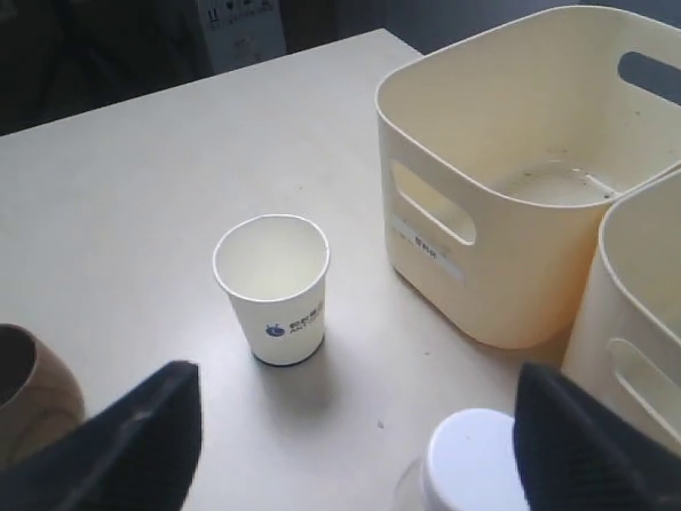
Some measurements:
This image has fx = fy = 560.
I need to move sideways to line up with the white paper cup, and the move is 0.060 m to the left.
Looking down the gripper's axis, the fingertips are behind the white paper cup by 0.254 m.
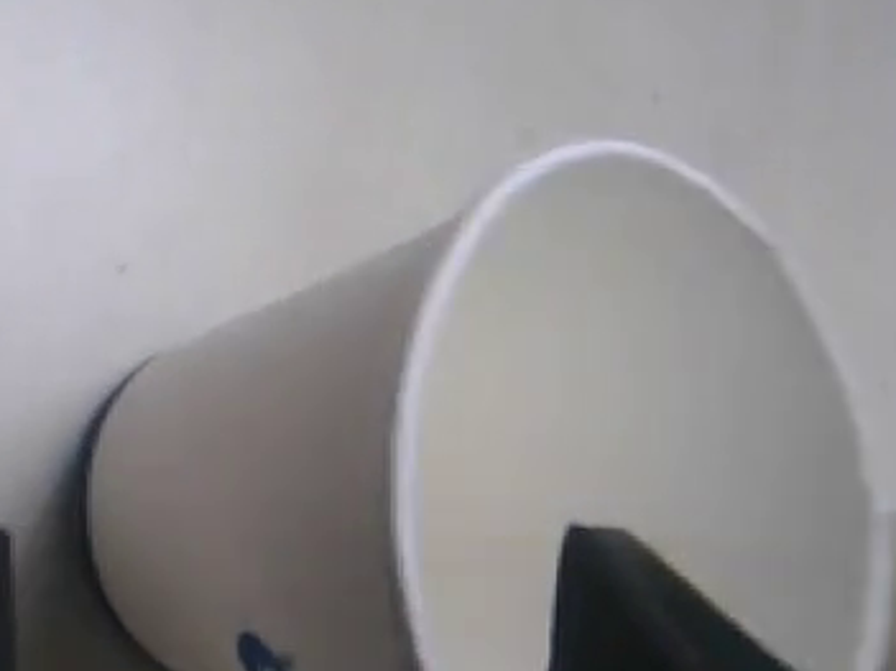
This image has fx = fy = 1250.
I need to move sideways to line up with the white paper cup at x=338, y=486, and the move is 0.004 m to the right.
